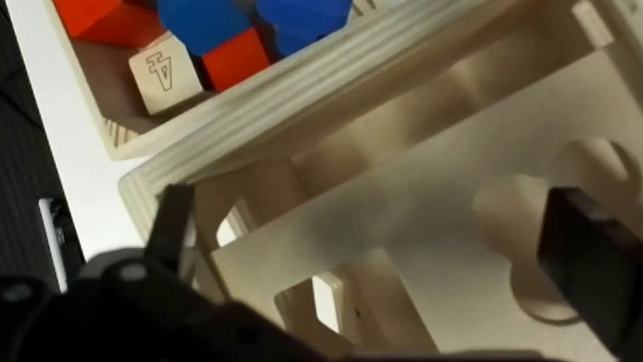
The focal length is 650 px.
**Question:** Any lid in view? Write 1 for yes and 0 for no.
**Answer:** 1

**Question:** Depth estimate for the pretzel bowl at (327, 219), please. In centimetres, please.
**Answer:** No pretzel bowl visible

